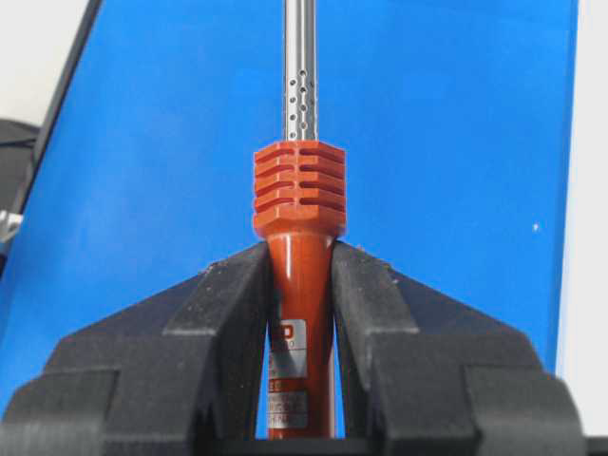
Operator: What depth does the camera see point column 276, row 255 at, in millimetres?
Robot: approx. 149 mm
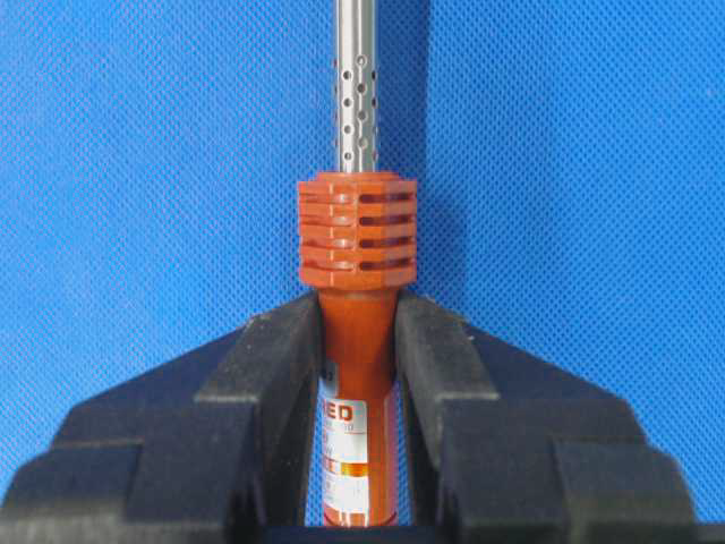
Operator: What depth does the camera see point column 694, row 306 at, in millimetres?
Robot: approx. 145 mm
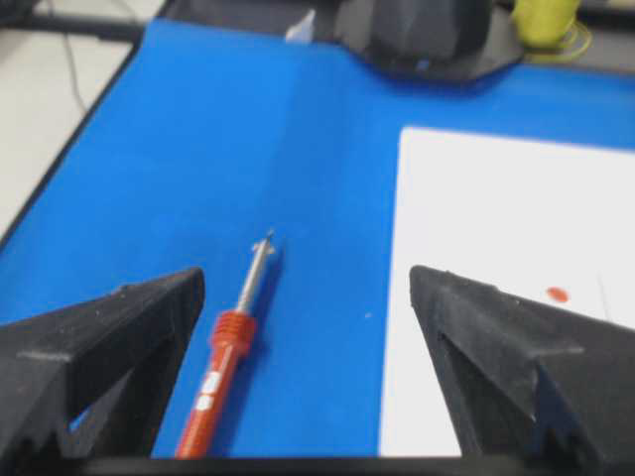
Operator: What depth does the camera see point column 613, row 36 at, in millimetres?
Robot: approx. 499 mm
